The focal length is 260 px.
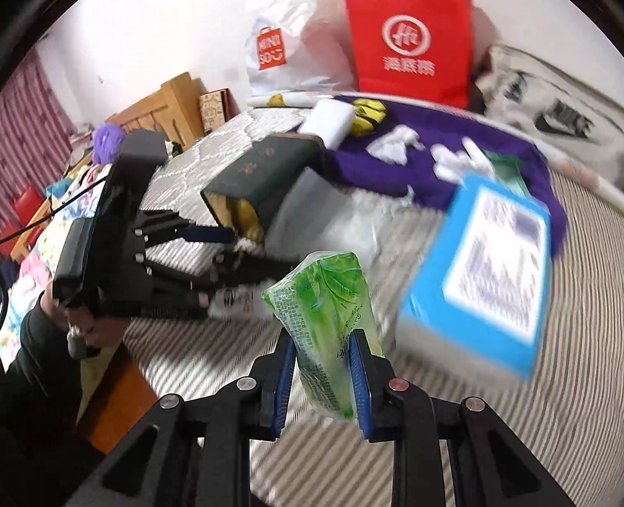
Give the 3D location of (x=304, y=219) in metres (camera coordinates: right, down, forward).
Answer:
(-0.007, -0.032, 0.242)

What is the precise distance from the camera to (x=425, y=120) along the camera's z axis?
1.133 feet

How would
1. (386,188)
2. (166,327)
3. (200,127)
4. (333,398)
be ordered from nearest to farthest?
(333,398) < (166,327) < (386,188) < (200,127)

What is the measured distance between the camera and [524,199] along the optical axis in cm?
15.7

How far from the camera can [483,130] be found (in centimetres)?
29.6

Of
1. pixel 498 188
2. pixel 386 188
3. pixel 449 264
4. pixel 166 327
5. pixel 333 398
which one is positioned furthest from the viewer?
pixel 386 188

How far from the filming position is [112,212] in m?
0.11

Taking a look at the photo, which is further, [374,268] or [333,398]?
[374,268]

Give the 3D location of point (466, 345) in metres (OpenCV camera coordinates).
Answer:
(0.079, 0.046, 0.107)

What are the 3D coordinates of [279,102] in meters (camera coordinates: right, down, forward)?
(-0.074, -0.338, 0.494)

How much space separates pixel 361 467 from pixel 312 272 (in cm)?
13.6

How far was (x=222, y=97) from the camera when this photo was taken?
0.77m

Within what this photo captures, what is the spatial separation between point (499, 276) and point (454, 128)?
31.3cm

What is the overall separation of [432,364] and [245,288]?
169mm

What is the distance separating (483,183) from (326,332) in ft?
0.59

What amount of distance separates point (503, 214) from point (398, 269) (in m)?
0.10

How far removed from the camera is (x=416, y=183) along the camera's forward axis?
0.23m

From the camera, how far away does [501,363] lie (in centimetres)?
9.5

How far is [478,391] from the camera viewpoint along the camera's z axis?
0.436 ft

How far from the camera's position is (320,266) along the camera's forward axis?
0.12 m

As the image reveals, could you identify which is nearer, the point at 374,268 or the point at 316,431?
the point at 316,431

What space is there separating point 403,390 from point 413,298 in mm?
70

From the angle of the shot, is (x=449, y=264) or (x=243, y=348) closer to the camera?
(x=449, y=264)
